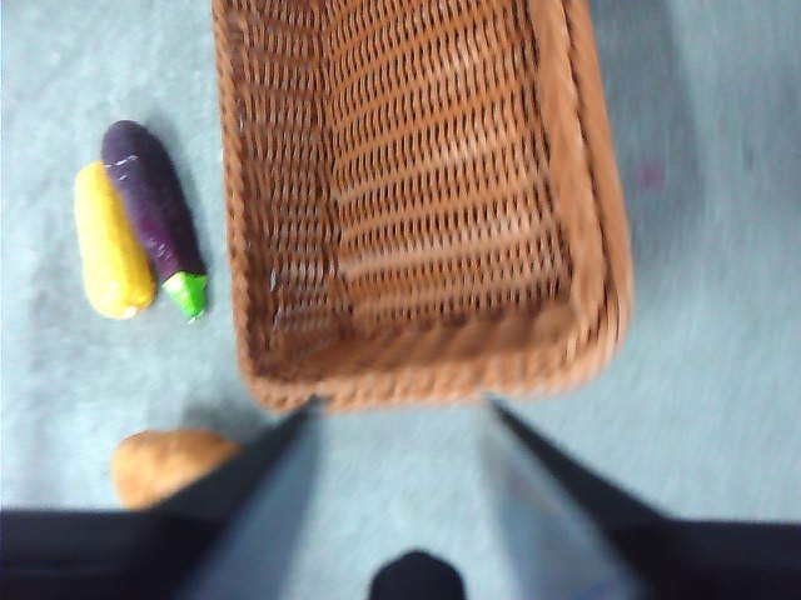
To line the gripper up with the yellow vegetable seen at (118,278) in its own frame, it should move 0.209m to the left and 0.061m down.
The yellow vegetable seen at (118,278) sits 0.354m from the gripper's fingertips.
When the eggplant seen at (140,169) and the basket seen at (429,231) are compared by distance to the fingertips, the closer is the basket.
